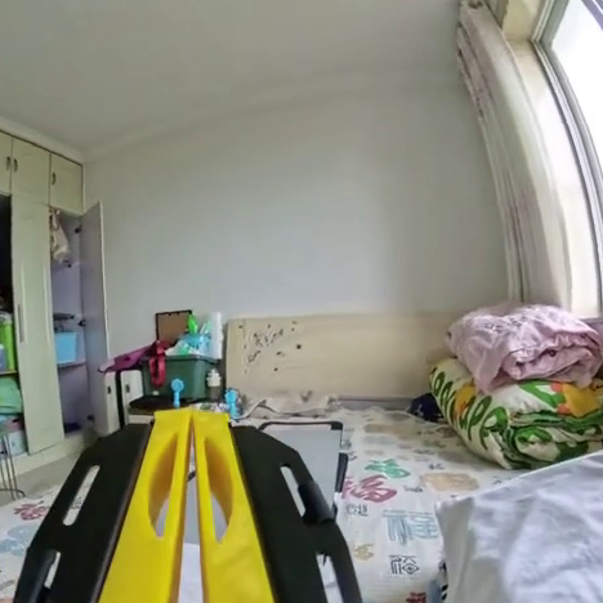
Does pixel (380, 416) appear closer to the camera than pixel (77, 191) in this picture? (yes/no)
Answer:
yes
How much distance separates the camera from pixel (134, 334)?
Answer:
4.16 meters
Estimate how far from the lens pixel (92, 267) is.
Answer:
4.36 meters
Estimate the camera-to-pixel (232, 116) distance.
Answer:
4.25 meters
